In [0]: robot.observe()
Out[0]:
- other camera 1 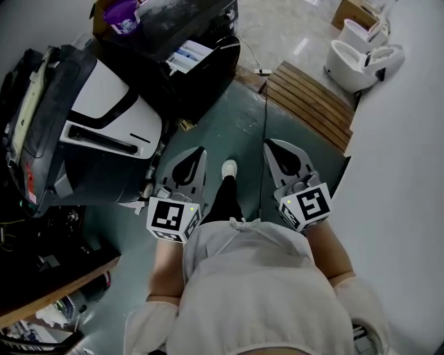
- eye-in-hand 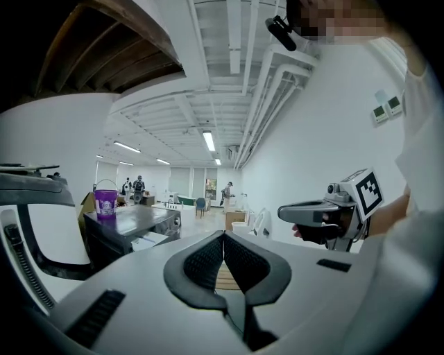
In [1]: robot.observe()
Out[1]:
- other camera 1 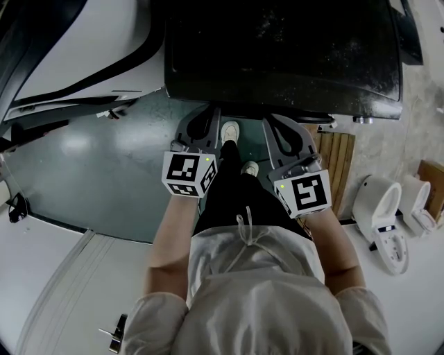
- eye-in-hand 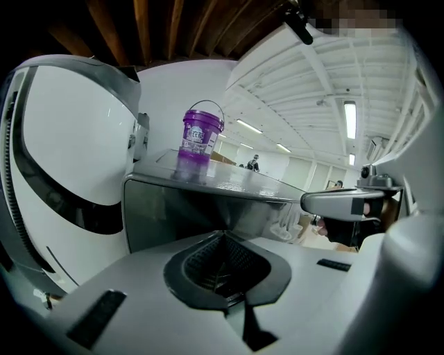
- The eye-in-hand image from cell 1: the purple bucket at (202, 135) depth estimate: 1.2 feet
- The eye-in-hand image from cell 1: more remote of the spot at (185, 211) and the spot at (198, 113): the spot at (198, 113)
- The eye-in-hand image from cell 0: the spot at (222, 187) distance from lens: 14.4 feet
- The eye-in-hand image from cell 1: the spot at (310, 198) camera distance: 0.3 feet
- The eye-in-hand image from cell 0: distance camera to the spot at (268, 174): 6.4 feet
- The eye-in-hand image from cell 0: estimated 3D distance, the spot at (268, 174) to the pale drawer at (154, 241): 6.7 feet
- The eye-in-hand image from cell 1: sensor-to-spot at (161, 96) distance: 3.2 feet
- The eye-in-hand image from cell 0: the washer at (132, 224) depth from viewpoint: 1.5 feet
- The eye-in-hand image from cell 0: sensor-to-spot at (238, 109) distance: 5.9 feet
